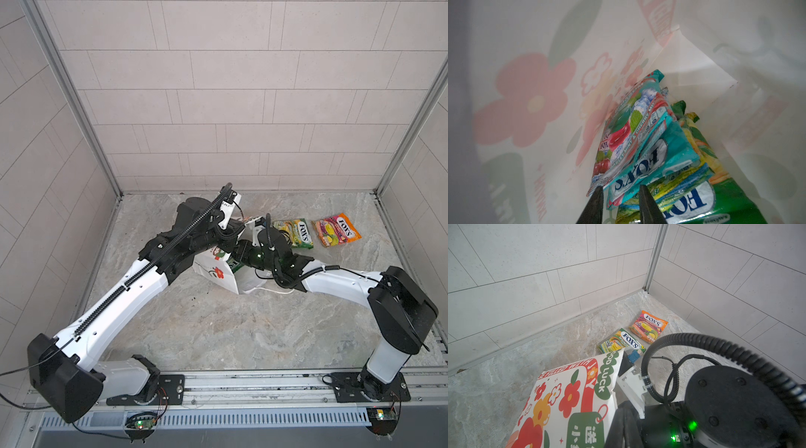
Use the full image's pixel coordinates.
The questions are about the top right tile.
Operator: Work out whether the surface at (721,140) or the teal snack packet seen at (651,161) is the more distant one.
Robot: The surface at (721,140).
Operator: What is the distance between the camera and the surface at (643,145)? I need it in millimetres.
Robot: 126 millimetres.
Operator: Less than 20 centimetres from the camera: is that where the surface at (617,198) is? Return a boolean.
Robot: True
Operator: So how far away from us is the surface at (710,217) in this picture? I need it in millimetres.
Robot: 115 millimetres.
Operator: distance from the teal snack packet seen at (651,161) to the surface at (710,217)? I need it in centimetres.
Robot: 7.0 centimetres.
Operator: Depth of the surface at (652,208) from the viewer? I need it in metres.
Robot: 0.070 metres.
